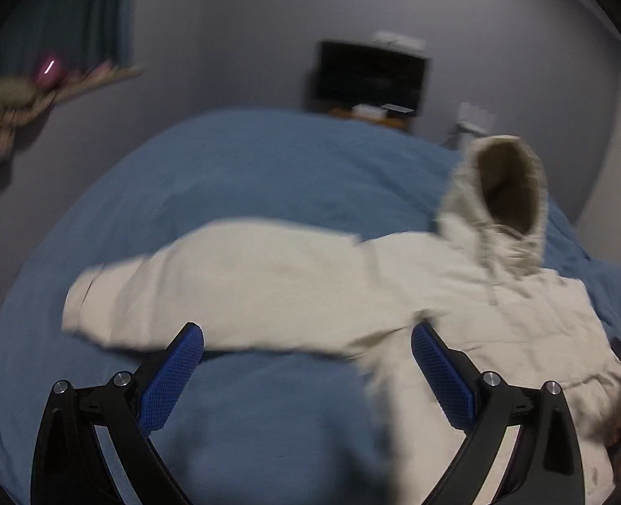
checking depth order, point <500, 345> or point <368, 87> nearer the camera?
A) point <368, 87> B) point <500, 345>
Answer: B
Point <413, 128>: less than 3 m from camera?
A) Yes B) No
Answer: A
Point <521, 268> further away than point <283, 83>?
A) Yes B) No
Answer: B
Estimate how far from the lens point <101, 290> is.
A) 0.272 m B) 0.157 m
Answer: A
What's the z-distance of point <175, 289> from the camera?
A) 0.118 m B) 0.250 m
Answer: B
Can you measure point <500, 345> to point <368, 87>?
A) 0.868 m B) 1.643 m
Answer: B
